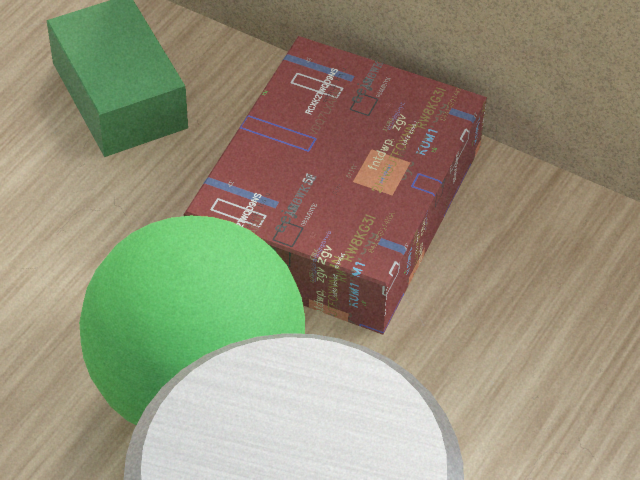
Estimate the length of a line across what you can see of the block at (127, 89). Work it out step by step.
True size ~ 5.2 cm
Opposite edges: (83, 9), (154, 139)
Size in pixels = sqrt((154 - 83)**2 + (139 - 9)**2) = 148 px
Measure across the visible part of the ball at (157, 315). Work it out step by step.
True size ~ 6.0 cm
Opposite edges: (83, 356), (275, 252)
Size in pixels = sqrt((275 - 83)**2 + (356 - 252)**2) = 218 px
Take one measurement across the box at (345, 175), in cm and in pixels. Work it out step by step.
True size ~ 7.0 cm
Opposite edges: (243, 123), (439, 224)
Size in pixels = sqrt((439 - 243)**2 + (224 - 123)**2) = 220 px
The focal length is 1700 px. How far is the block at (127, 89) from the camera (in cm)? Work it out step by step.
Distance from the camera = focal length * true size / size in pixels = 1700 * 5.2 / 148 = 59.7 cm
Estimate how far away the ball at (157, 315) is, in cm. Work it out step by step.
Distance from the camera = focal length * true size / size in pixels = 1700 * 6.0 / 218 = 46.8 cm
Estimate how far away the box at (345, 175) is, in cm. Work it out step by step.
Distance from the camera = focal length * true size / size in pixels = 1700 * 7.0 / 220 = 54.1 cm
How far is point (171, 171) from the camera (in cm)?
56.4
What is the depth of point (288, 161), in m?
0.53
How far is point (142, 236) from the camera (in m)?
0.47
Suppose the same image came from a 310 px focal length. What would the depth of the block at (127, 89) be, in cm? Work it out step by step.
Distance from the camera = focal length * true size / size in pixels = 310 * 5.2 / 148 = 10.9 cm
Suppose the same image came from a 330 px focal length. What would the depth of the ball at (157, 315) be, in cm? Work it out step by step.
Distance from the camera = focal length * true size / size in pixels = 330 * 6.0 / 218 = 9.1 cm
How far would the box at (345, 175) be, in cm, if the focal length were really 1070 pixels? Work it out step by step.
Distance from the camera = focal length * true size / size in pixels = 1070 * 7.0 / 220 = 34.0 cm
